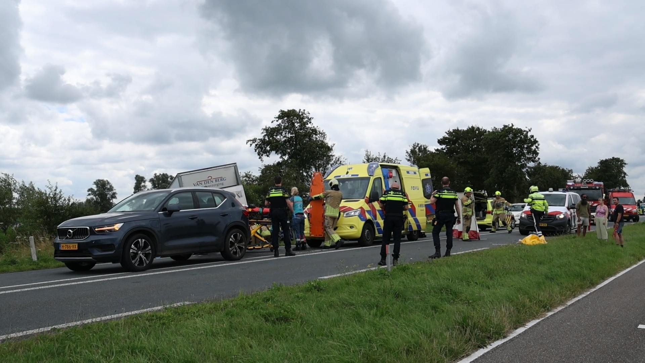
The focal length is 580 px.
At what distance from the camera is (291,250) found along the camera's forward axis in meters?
16.9

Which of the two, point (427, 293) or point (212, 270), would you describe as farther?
point (212, 270)

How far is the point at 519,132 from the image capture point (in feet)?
236

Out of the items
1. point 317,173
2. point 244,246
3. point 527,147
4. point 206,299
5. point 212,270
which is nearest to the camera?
point 206,299

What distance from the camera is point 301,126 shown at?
62250 mm

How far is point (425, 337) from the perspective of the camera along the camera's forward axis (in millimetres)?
5492

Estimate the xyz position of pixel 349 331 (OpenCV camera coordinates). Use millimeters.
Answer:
(255, 1435, 5516)

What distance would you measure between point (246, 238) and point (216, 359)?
9.04 meters

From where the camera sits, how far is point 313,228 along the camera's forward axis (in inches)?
673

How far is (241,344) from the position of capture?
16.7ft

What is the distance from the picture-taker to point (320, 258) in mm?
13445

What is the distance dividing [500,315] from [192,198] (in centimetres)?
798

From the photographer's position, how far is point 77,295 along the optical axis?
8305 mm

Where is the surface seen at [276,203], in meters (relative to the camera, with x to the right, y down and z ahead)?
(-1.09, 0.54, 13.86)

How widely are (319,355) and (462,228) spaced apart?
16.6 metres

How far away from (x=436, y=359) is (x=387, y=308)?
1.65 metres

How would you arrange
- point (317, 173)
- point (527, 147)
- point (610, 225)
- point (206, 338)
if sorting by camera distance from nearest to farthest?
point (206, 338), point (317, 173), point (610, 225), point (527, 147)

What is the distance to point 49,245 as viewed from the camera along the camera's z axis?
18.7 meters

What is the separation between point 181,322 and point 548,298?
493 cm

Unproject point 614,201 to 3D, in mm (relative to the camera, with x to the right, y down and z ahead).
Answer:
(8733, 588, 17297)

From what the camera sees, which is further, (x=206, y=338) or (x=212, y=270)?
(x=212, y=270)

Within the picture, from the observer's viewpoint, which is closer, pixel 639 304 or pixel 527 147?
pixel 639 304

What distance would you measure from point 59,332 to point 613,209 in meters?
20.5
